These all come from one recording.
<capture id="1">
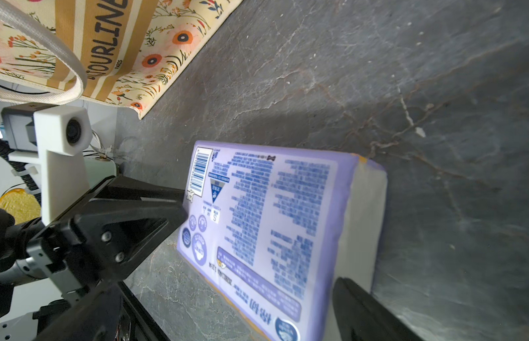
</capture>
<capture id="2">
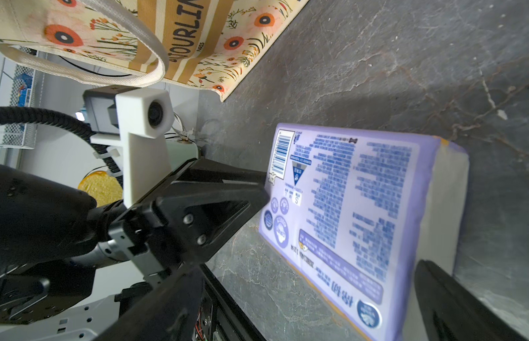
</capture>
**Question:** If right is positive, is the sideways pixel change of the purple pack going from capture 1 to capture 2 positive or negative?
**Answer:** Positive

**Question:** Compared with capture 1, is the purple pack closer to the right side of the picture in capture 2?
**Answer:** Yes

